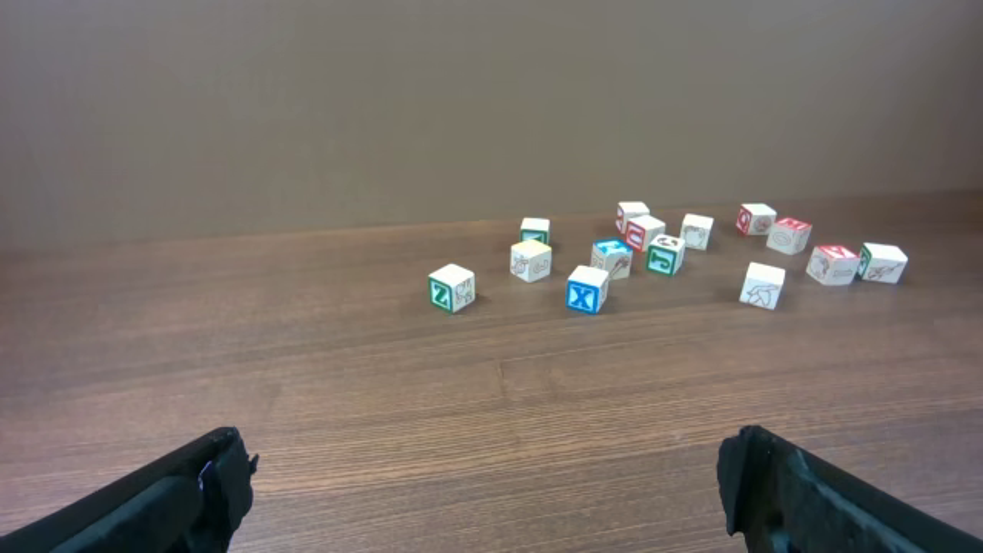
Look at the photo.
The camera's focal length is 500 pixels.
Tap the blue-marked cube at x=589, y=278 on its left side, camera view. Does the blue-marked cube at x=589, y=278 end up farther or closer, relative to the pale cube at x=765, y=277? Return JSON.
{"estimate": "closer"}
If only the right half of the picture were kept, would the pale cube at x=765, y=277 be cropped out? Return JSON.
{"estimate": "no"}
